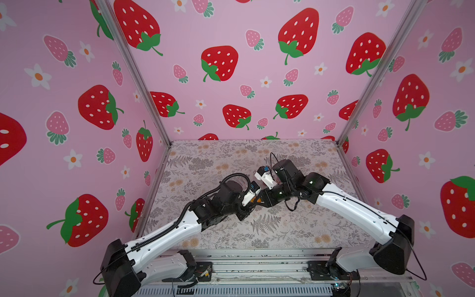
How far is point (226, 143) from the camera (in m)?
1.24
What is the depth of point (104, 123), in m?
0.71
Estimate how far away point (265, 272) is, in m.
0.77
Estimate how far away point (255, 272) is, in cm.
76.9
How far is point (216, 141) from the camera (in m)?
1.25
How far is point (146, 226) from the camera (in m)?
0.88
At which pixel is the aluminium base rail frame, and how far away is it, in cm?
(283, 273), 75.5 cm
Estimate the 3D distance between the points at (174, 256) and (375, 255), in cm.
60.6
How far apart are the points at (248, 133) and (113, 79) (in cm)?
75.5
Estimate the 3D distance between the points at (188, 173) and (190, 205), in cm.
56.7
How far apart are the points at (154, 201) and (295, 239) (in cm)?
74.8
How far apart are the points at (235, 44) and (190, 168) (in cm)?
70.3
